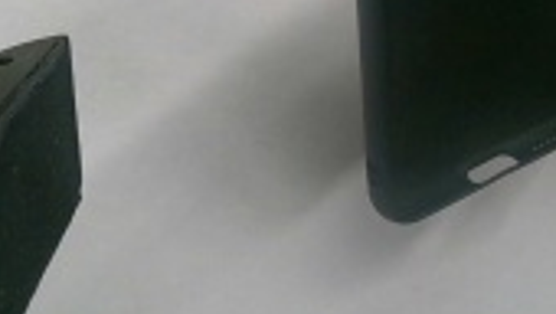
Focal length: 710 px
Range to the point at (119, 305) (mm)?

Roughly 182mm.

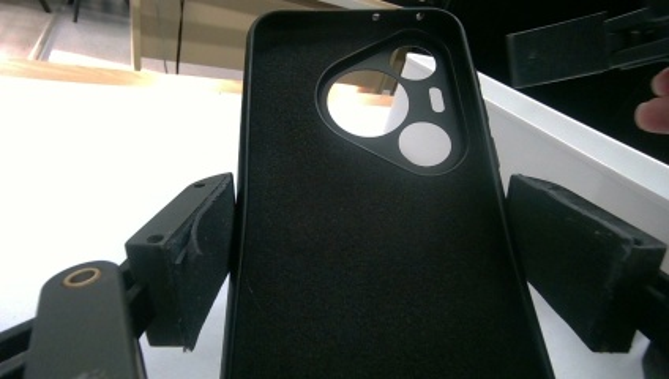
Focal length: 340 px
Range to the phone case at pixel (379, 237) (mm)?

Roughly 87mm.

